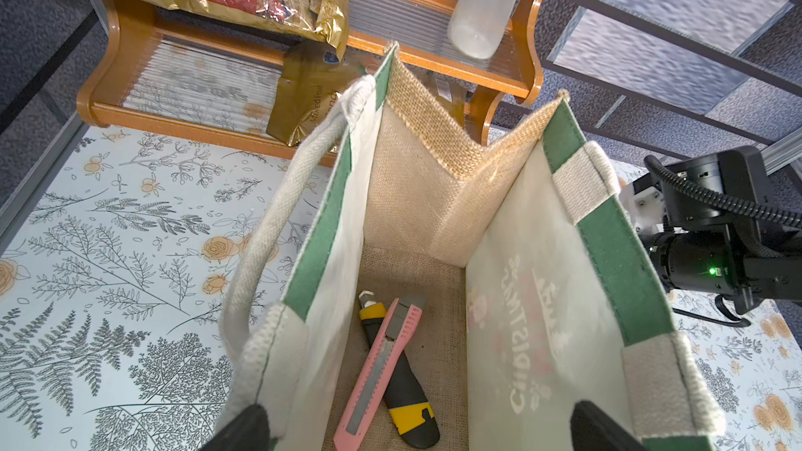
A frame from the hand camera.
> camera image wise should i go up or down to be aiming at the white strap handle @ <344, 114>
Up.
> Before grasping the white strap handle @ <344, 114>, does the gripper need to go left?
Yes.
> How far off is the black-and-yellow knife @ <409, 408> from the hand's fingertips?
Approx. 223 millimetres.
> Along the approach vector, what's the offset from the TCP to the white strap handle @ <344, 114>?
Approx. 100 millimetres.
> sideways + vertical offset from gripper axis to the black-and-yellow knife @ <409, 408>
6 millimetres to the left, 178 millimetres down.
